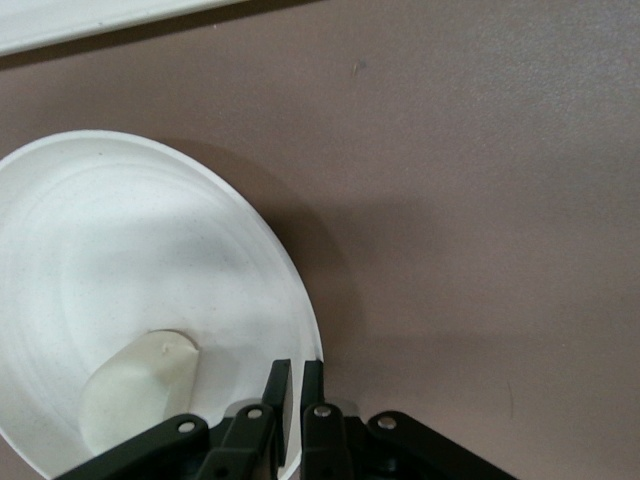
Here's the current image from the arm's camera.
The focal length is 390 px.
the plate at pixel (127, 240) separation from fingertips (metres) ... 0.105
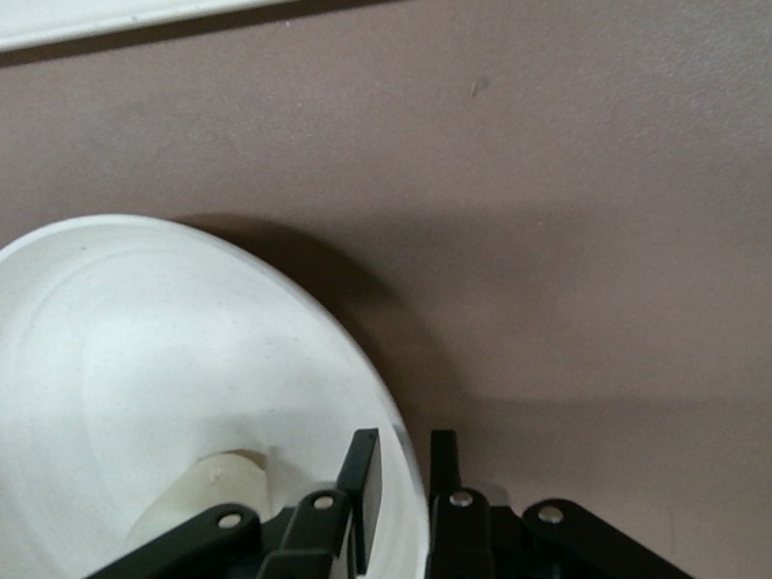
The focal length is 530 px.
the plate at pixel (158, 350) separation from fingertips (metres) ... 0.102
